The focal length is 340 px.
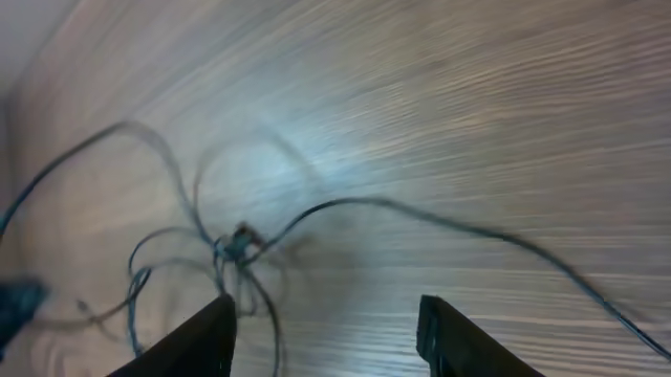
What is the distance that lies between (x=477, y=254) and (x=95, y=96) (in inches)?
23.25

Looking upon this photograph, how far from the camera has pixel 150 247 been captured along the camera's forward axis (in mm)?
448

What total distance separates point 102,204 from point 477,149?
1.799ft

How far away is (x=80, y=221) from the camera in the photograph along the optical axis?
1.889 ft

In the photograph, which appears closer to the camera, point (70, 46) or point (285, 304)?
point (285, 304)

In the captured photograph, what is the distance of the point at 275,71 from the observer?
316 mm

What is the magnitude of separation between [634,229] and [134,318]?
557mm

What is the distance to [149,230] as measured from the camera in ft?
1.467

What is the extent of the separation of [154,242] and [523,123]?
0.435 meters

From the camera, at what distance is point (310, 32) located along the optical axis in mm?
292

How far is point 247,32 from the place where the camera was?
335 mm

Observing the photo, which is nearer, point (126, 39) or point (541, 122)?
point (541, 122)

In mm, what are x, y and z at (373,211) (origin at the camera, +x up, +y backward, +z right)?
(-18, -262, 32)

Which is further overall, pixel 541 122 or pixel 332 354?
pixel 332 354

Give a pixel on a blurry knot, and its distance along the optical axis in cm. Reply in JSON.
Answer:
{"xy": [236, 246], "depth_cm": 35.2}

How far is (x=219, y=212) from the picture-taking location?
0.366 meters

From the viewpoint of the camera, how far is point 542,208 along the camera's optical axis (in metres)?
0.200

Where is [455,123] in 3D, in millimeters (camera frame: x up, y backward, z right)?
(43, -227, 82)
